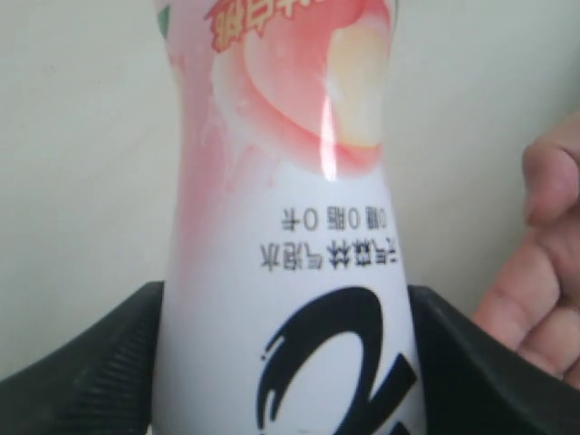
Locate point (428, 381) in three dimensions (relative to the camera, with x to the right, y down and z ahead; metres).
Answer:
(0.029, 0.038, 0.093)

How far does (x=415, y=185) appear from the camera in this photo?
0.261 meters

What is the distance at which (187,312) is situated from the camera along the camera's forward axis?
8.6 cm

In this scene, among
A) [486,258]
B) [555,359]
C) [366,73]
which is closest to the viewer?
[366,73]

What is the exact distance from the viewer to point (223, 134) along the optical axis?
3.47 inches

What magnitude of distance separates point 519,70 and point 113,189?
0.252 metres

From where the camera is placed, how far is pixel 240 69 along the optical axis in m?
0.088

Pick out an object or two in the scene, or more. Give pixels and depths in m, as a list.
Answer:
- bottle [282, 181]: 0.084 m

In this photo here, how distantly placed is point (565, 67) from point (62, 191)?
30.9cm

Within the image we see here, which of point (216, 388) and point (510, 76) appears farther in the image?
point (510, 76)

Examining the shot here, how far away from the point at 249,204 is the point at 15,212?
0.782 feet

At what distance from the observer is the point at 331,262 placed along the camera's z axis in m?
0.082

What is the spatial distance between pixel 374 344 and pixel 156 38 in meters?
0.255

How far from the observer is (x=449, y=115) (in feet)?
0.875

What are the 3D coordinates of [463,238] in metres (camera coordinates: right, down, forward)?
(0.100, 0.024, 0.256)

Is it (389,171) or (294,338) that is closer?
(294,338)

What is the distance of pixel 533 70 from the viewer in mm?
269

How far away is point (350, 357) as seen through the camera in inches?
3.13
